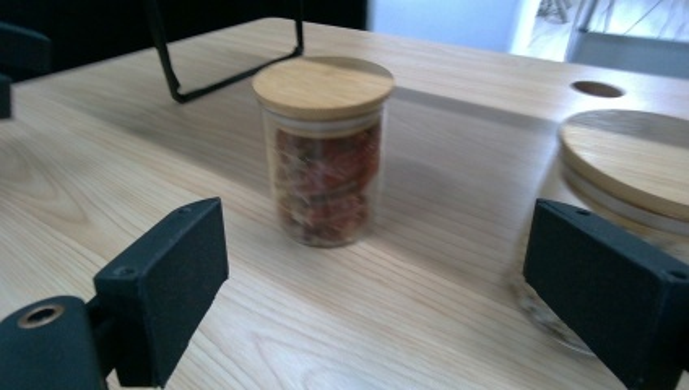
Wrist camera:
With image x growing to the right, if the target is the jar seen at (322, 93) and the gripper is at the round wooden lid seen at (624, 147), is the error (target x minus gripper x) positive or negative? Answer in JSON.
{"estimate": "negative"}
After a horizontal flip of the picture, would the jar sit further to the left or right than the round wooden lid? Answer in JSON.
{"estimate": "right"}
